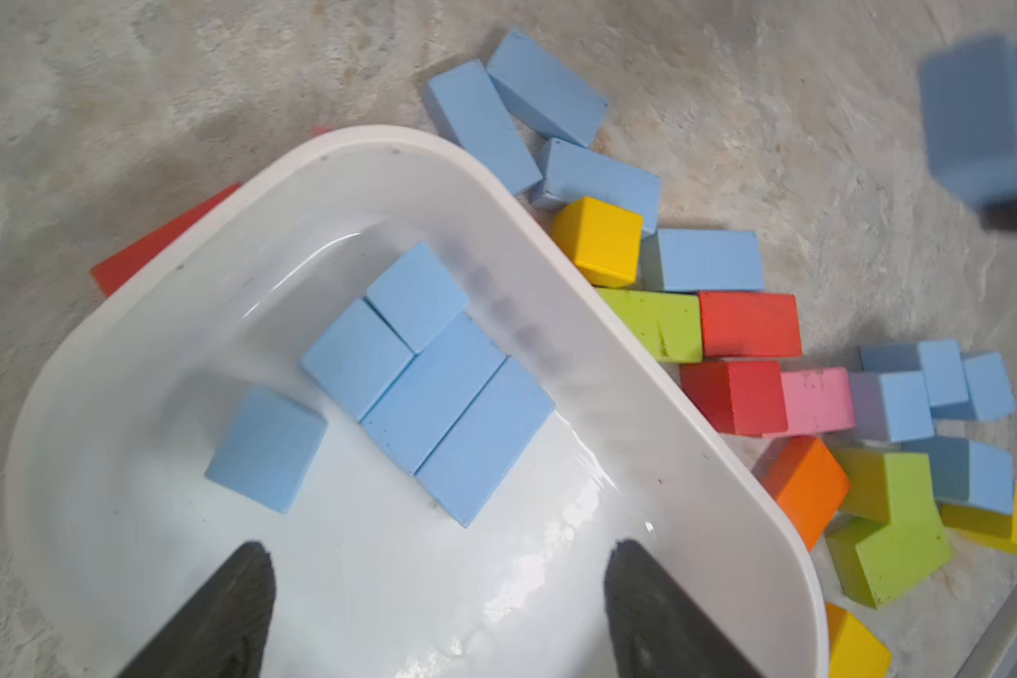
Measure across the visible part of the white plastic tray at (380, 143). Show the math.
Actual size ≈ 19.4 cm
Opposite edges: (19, 414), (698, 414)
Size in the image = 698 − 19 = 679 px
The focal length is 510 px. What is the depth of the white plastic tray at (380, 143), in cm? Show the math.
Depth = focal length × actual size / size in the image = 510 × 19.4 / 679 = 14.6 cm
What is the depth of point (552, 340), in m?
0.195
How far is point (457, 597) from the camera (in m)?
0.200
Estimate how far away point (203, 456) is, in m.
0.184
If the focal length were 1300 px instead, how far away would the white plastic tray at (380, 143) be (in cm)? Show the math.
Depth = focal length × actual size / size in the image = 1300 × 19.4 / 679 = 37.1 cm
